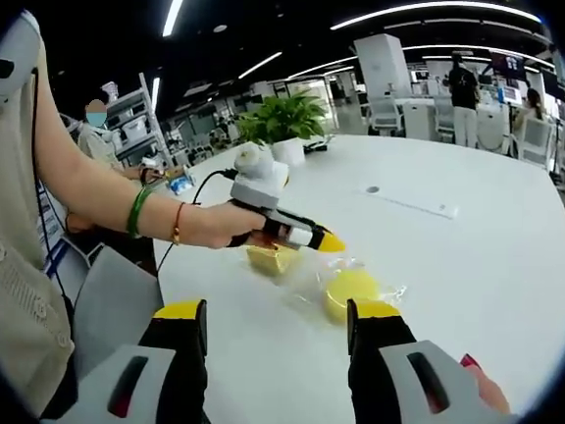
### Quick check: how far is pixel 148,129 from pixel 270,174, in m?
2.499 metres

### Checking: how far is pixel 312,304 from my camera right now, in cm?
30.3 centimetres

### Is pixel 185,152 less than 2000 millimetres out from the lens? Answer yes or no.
No

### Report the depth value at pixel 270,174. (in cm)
26.8 centimetres

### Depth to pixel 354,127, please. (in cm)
441.0 centimetres

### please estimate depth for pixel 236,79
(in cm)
491.1 centimetres

